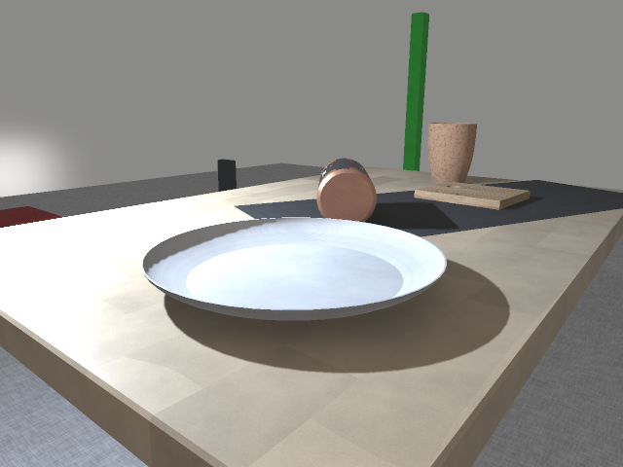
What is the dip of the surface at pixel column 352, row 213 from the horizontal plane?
around 90°

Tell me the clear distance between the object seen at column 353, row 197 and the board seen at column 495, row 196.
around 0.112 m

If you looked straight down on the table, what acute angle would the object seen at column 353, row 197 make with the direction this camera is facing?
around 2°

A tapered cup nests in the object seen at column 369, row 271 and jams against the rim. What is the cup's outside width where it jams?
around 0.223 m

